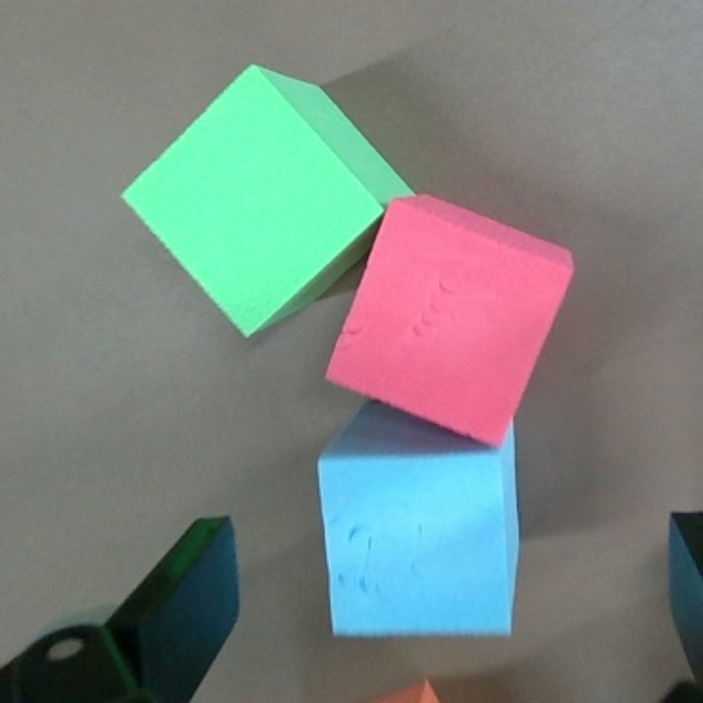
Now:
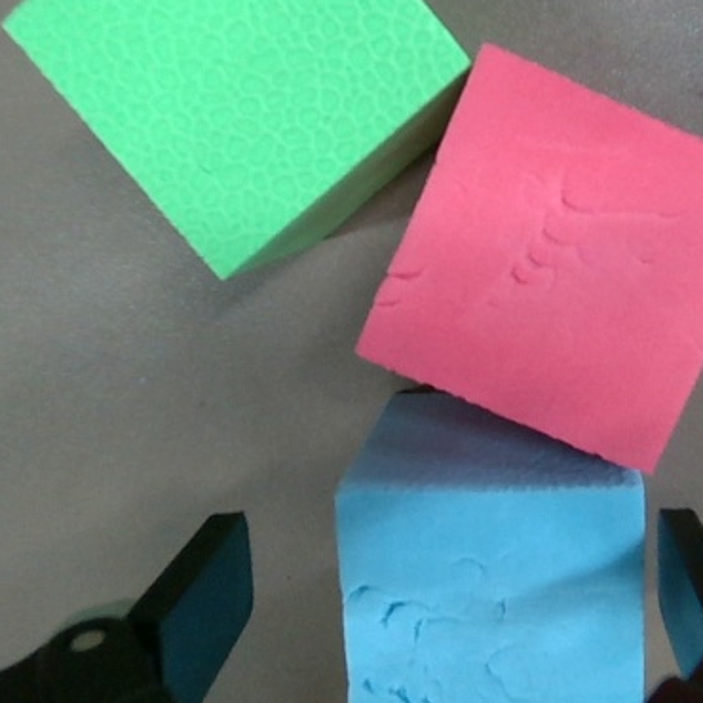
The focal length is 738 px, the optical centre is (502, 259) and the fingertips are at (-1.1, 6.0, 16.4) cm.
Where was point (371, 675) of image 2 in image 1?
[343, 572]
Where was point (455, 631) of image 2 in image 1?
[391, 544]
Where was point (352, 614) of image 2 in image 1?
[330, 535]
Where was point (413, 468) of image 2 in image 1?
[365, 446]
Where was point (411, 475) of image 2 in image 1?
[363, 451]
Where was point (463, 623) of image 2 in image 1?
[396, 539]
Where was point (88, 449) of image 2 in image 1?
[162, 445]
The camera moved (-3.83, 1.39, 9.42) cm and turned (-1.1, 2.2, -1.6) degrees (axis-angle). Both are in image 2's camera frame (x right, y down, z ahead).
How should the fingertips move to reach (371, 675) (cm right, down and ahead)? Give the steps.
Same point in image 1: (343, 572)
Lens distortion: small
Without the rotation = (343, 572) rotated by (1.1, -2.2, 1.6) degrees = (306, 553)
Shift in y = 553 - 675 = -122 px
Pixels from centre = 553 - 259 = 294 px
Depth = (focal length * move down - pixels from centre * move ahead) / shift = (738 * 1.39 - 294 * 9.42) / (-122) = (1025.82 - 2769.48) / (-122) = -1743.66 / (-122) = 14.3 cm
Right of the camera = (x - centre x) * depth / focal length = (371 - 502) * 14.3 / 738 = -2.5 cm
Down from the camera = (y - centre y) * depth / focal length = (675 - 259) * 14.3 / 738 = 8.1 cm
From the fingertips = (right, down, depth) - fingertips = (-2.5, 8.1, 14.3) - (-1.1, 6.0, 16.4) = (-1.4, 2.1, -2.1) cm
Between the fingers? no
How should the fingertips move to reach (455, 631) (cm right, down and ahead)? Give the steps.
Same point in image 1: (391, 544)
Lens distortion: small
Without the rotation = (391, 544) rotated by (1.1, -2.2, 1.6) degrees = (355, 526)
Shift in y = 526 - 631 = -105 px
Pixels from centre = 526 - 259 = 267 px
Depth = (focal length * move down - pixels from centre * move ahead) / shift = (738 * 1.39 - 267 * 9.42) / (-105) = (1025.82 - 2515.14) / (-105) = -1489.32 / (-105) = 14.2 cm
Right of the camera = (x - centre x) * depth / focal length = (455 - 502) * 14.2 / 738 = -0.9 cm
Down from the camera = (y - centre y) * depth / focal length = (631 - 259) * 14.2 / 738 = 7.2 cm
From the fingertips = (right, down, depth) - fingertips = (-0.9, 7.2, 14.2) - (-1.1, 6.0, 16.4) = (0.2, 1.2, -2.2) cm
Between the fingers? yes
